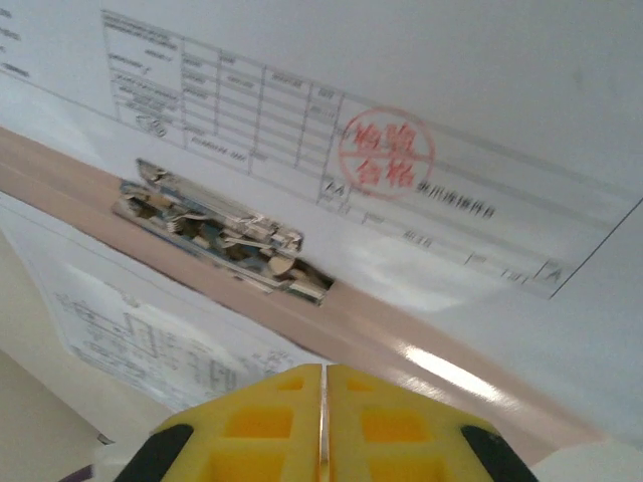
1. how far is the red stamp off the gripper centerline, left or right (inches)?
right: 0.6 in
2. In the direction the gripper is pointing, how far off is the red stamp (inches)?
1.3 in
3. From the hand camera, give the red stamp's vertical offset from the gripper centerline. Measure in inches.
up: 1.9 in
